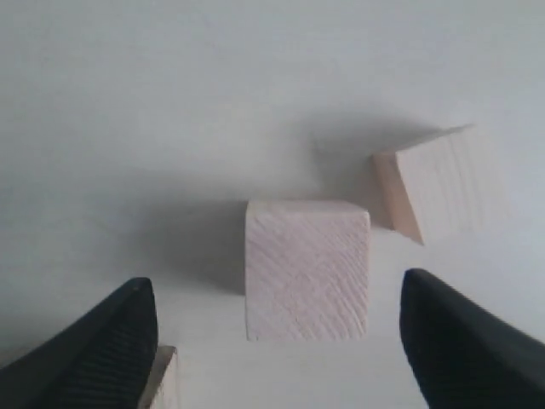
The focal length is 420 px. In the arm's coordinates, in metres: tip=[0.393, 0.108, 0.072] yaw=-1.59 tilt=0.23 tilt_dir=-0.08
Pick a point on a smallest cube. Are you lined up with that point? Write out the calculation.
Smallest cube: at (307, 246)
Where the gripper would land: (271, 261)
Gap right in the image ≈ 0.014 m
Gap up in the image ≈ 0.006 m
Image right, in the arm's axes = (cos(yaw), sin(yaw)) = (cos(-1.59), sin(-1.59)) = (-0.019, -1.000)
Image up, in the arm's axes = (-sin(yaw), cos(yaw)) = (1.000, -0.019)
Move = gap right · image right + gap up · image up = 0.014 · (-0.019, -1.000) + 0.006 · (1.000, -0.019) = (0.006, -0.014) m
Target = tip + move = (0.393, 0.108) + (0.006, -0.014) = (0.399, 0.094) m
Distance to move = √(0.006² + (-0.014)²) = 0.015 m
Lined up (within 0.02 m)? 0.015 < 0.02, so yes
